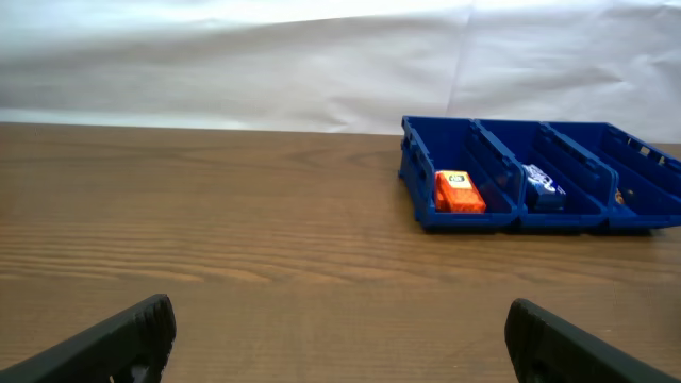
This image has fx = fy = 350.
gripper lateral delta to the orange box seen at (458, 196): 4.7 inches right.
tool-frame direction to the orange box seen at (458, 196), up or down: Down.
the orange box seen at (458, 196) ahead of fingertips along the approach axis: 10.6 inches.
